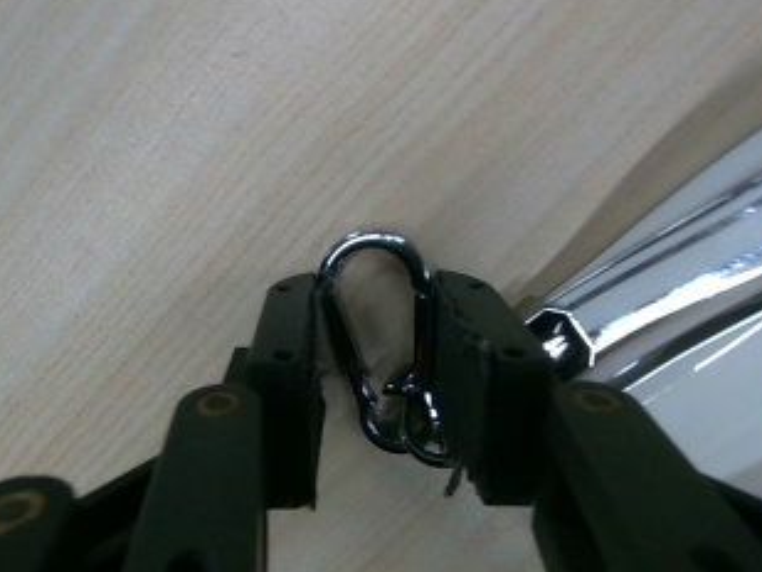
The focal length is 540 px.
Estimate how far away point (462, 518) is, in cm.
12.0
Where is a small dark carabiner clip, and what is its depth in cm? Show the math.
Pixel: (403, 432)
Edge pixels: (369, 231), (389, 450)
Size in pixels = √((389 − 369)² + (450 − 231)²) = 220 px
Real size ≈ 4.7 cm
Depth = focal length × real size / size in pixels = 540 × 4.7 / 220 = 11.5 cm
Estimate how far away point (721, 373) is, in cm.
11.3
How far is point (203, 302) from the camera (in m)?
0.111
